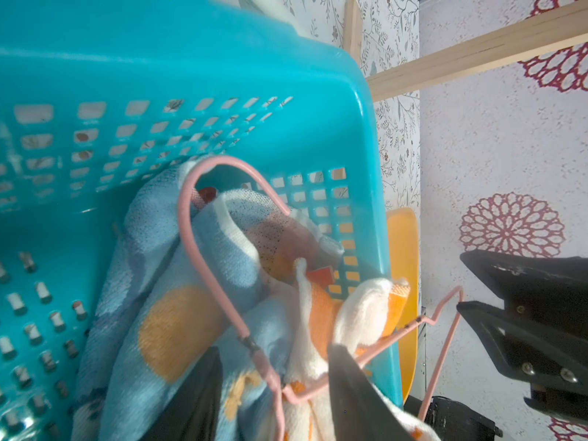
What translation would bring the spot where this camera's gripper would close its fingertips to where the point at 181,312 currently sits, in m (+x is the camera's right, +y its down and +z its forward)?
(-0.045, -0.011, 0.013)

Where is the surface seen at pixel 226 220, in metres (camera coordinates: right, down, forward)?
(-0.033, 0.000, 0.119)

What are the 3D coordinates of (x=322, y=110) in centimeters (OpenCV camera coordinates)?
(1.4, -5.2, 12.4)

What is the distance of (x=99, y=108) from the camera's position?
6.5 centimetres

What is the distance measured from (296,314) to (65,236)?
0.372 feet

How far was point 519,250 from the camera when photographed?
565mm

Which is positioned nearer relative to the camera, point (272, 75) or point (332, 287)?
point (272, 75)

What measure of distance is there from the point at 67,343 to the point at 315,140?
153mm

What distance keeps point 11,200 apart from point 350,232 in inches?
5.94

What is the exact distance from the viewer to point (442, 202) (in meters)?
0.639

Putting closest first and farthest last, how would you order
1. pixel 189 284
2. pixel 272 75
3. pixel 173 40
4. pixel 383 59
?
pixel 173 40
pixel 272 75
pixel 189 284
pixel 383 59

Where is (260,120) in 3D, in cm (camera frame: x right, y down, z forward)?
(-1.7, -4.7, 12.2)

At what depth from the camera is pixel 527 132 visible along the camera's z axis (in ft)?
1.744

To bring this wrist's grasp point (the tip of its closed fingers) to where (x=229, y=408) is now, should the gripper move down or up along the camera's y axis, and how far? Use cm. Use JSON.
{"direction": "down", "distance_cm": 2.0}

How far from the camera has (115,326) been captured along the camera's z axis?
0.110 m

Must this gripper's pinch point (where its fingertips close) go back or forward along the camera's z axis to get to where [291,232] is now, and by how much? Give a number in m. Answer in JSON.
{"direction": "forward", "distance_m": 0.052}

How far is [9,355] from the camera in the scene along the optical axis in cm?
9.6

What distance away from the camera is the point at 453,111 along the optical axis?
0.599 meters

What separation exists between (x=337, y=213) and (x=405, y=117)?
0.467 metres

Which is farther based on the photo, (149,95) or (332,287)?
(332,287)

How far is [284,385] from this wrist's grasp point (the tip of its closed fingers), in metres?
0.025

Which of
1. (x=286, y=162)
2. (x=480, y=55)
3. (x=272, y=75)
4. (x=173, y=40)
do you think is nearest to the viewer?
(x=173, y=40)

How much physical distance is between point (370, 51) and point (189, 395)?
44.2 centimetres

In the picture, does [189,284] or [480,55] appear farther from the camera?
[480,55]

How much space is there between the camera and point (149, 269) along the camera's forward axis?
0.113m

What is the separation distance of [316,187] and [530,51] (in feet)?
0.725

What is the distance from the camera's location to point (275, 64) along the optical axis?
0.089 metres
